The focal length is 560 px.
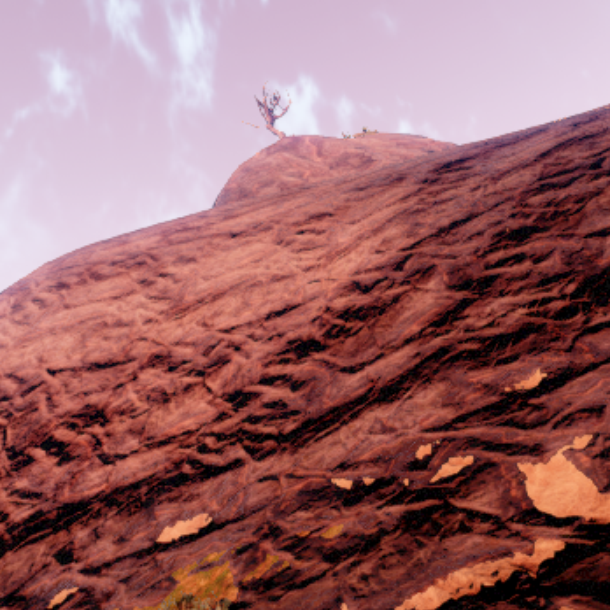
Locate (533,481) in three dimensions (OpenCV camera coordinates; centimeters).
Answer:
(130, 97, 318)

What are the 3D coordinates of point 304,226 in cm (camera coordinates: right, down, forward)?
(2, -162, 1119)

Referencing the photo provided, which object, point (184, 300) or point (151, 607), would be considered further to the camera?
point (184, 300)

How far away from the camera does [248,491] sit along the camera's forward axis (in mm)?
5003

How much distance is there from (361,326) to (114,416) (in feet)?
11.3

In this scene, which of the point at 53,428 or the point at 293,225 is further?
the point at 293,225

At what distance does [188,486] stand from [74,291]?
8115mm

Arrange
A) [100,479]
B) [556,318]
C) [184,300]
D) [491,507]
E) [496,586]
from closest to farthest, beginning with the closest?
[496,586]
[491,507]
[556,318]
[100,479]
[184,300]

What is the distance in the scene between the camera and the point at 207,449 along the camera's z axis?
6211mm

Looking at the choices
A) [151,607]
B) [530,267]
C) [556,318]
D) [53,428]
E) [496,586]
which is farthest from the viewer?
[53,428]

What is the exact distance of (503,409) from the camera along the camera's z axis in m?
4.10

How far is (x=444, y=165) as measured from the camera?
1070 cm

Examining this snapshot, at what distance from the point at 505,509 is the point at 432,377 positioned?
215 centimetres

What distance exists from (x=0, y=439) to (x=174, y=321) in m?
2.81

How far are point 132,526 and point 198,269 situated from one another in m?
6.65

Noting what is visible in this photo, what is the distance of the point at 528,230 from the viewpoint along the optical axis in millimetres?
6570

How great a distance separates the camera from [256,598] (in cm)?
347

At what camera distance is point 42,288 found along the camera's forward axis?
13.4 m

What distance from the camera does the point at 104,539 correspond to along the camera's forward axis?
5.50 meters

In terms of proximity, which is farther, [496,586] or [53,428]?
[53,428]

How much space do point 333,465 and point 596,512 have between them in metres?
2.28

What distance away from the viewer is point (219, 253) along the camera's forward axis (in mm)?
11879

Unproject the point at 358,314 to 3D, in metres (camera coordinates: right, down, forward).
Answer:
(0.72, 0.08, 7.25)
